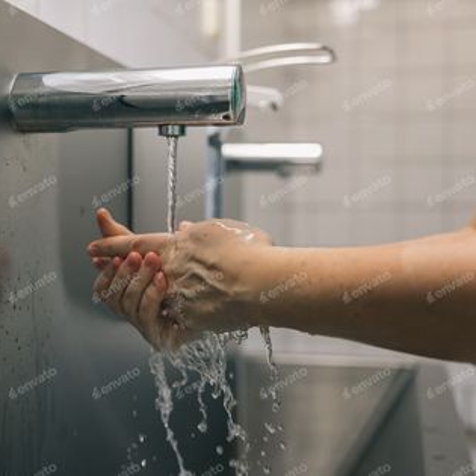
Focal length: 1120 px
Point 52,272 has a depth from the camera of 1107 mm.
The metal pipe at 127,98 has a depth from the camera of 981 mm.
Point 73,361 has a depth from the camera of 1146 mm.
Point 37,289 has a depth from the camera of 1075 mm.
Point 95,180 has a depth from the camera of 1210 mm.
